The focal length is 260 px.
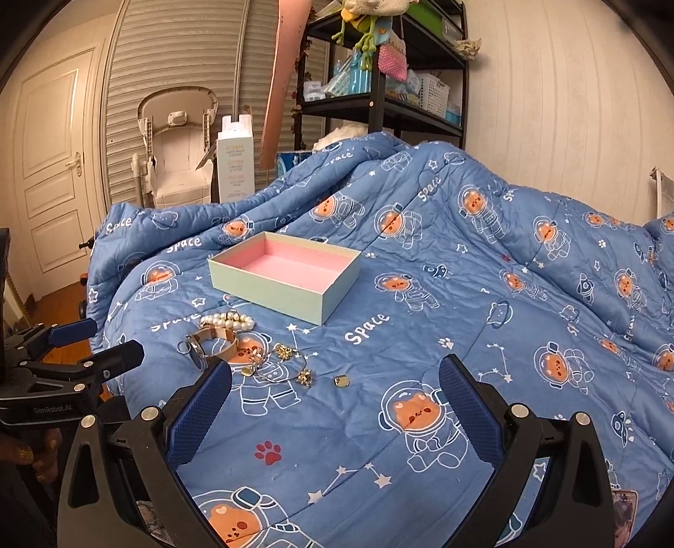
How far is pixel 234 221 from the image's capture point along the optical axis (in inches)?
20.47

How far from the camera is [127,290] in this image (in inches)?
13.35

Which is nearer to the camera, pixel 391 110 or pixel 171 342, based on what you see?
pixel 171 342

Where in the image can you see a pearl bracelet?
[227,321]

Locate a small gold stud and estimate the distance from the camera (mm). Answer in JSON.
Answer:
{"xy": [342, 381], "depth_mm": 249}

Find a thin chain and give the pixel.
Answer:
(290, 366)

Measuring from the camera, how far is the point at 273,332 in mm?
306

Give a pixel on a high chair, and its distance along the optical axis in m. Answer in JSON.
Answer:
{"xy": [177, 147], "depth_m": 1.125}

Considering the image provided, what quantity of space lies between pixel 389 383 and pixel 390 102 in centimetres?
90.7

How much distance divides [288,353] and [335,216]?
335mm

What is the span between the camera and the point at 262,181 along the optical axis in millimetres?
1350

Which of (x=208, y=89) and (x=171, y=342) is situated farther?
(x=208, y=89)

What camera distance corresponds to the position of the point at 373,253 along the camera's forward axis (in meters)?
0.523

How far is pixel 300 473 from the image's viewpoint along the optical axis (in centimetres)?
15.7

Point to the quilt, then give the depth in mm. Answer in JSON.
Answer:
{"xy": [484, 320], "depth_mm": 339}

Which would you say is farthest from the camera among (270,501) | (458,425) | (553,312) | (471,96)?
(471,96)

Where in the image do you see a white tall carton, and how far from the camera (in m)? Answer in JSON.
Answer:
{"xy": [235, 164], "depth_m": 0.680}

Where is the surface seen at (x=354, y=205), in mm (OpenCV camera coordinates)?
(37, -161, 517)

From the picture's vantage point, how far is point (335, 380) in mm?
249

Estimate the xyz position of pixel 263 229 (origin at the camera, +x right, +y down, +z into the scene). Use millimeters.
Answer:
(-158, -118, 530)

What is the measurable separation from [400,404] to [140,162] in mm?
1551

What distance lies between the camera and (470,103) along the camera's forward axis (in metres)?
1.053

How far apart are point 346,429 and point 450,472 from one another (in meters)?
0.101
